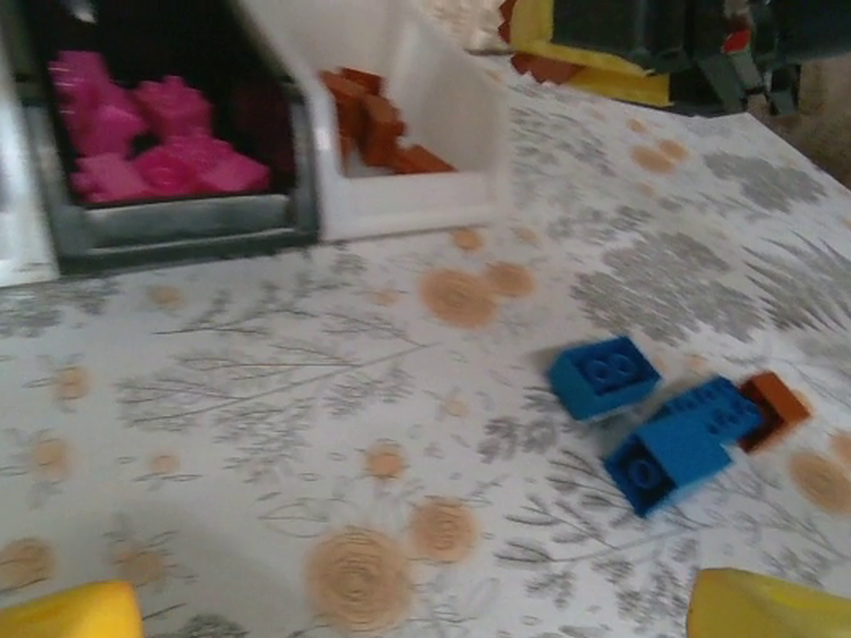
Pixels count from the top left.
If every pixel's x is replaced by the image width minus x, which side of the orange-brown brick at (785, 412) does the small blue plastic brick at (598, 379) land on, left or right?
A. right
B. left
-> A
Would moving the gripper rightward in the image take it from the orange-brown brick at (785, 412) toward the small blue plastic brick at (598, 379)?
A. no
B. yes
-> A
